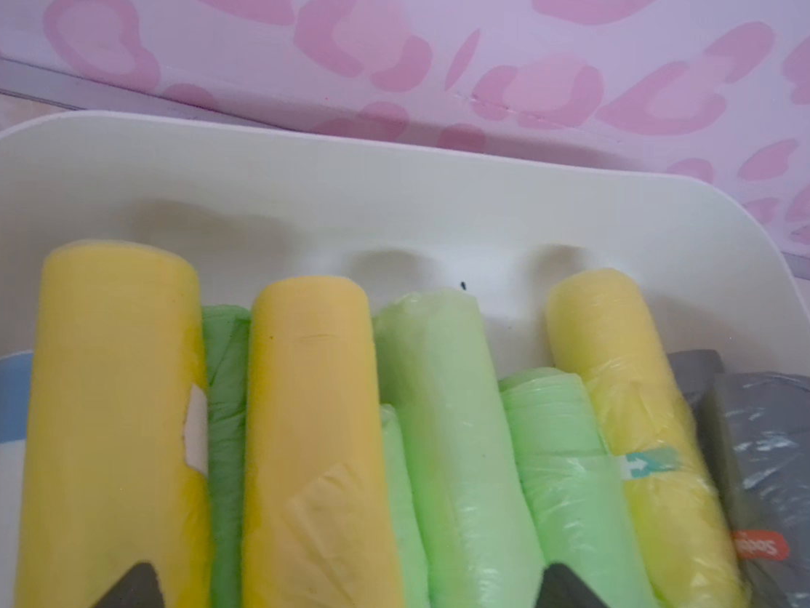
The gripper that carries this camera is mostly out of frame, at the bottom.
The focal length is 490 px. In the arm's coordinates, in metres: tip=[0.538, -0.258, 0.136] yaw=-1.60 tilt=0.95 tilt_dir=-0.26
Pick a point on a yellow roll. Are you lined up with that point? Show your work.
Yellow roll: at (322, 484)
Going straight down, the gripper lands at: (306, 581)
Error right in the image ≈ 0.004 m
Error up in the image ≈ 0.022 m
Image right, in the arm's axes = (cos(yaw), sin(yaw)) = (cos(-1.60), sin(-1.60)) = (-0.029, -1.000)
Image up, in the arm's axes = (-sin(yaw), cos(yaw)) = (1.000, -0.029)
Move = error right · image right + error up · image up = 0.004 · (-0.029, -1.000) + 0.022 · (1.000, -0.029) = (0.022, -0.005) m
New position = tip + move = (0.538, -0.258) + (0.022, -0.005) = (0.560, -0.263) m
Distance to move = √(0.022² + (-0.005)²) = 0.023 m
Lined up (within 0.02 m)? 0.023 ≥ 0.02, so no
